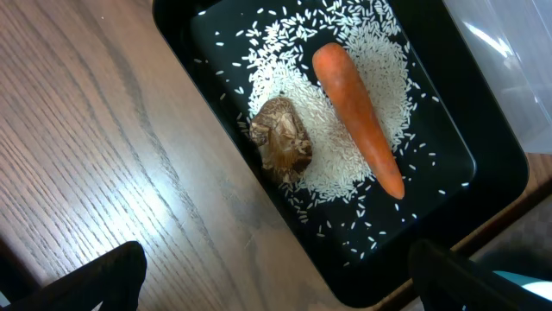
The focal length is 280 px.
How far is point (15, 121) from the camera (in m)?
0.208
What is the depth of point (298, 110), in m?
0.231
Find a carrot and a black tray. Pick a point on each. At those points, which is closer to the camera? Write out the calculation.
Carrot: pixel (336, 72), depth ≈ 20.8 cm
Black tray: pixel (459, 124), depth ≈ 25.1 cm
Depths: 20.8 < 25.1
Answer: carrot
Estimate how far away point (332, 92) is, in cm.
21.5
